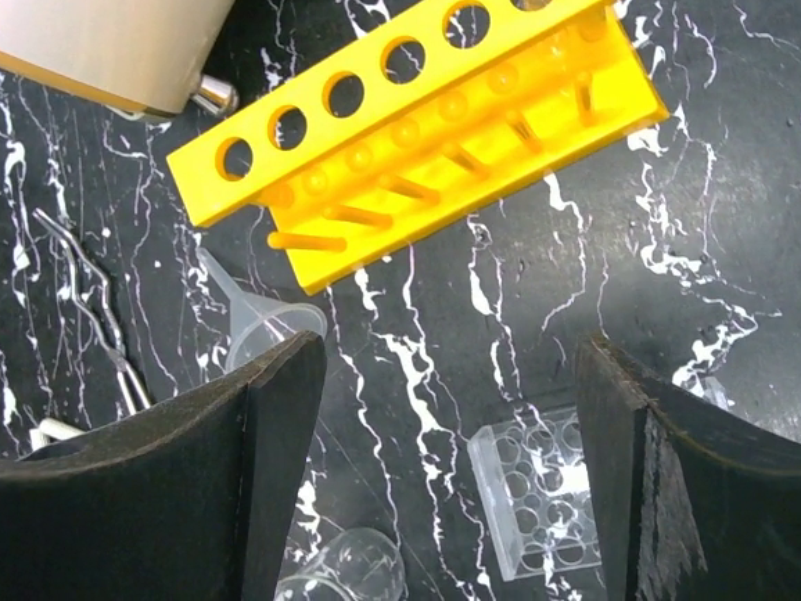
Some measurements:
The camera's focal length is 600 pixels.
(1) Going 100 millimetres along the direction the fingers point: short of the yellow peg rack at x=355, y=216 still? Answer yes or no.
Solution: Yes
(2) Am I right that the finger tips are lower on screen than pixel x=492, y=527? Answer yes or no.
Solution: No
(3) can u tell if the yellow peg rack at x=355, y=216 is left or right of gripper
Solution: Left
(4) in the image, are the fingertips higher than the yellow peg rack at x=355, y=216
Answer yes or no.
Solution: No
